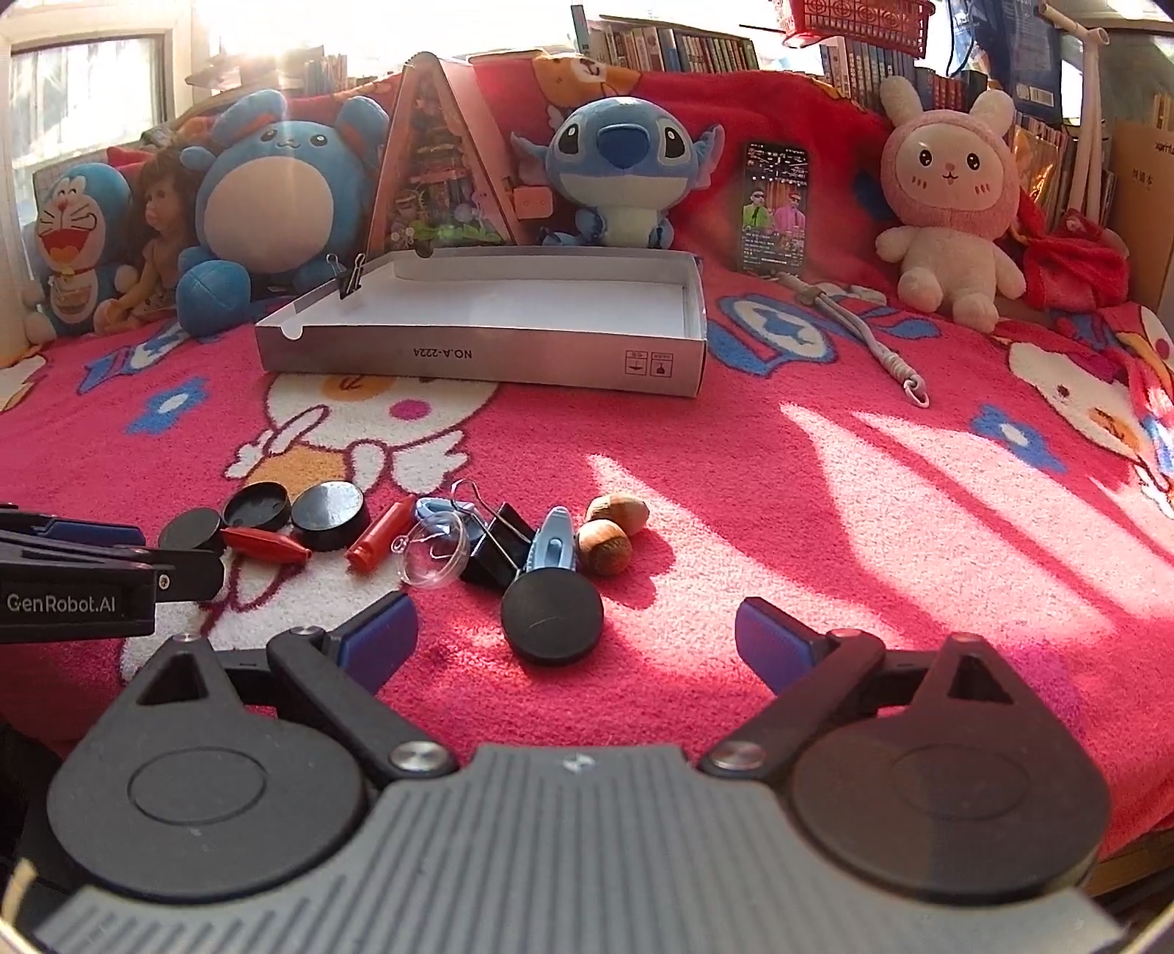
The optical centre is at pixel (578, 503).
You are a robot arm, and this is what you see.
xyz of the phone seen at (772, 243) relative to the camera, in cm, axes x right, y down, z forward.
(21.0, -24.5, 53.8)
Write the position of the doll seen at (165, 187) relative to the camera as x, y, z, in cm, using the axes x right, y down, z forward.
(-47.5, -32.1, 43.0)
Report the vector from the camera to the brown nut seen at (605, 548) as three numbers in cm, with axes x right, y down, z forward.
(0.9, 2.9, 19.3)
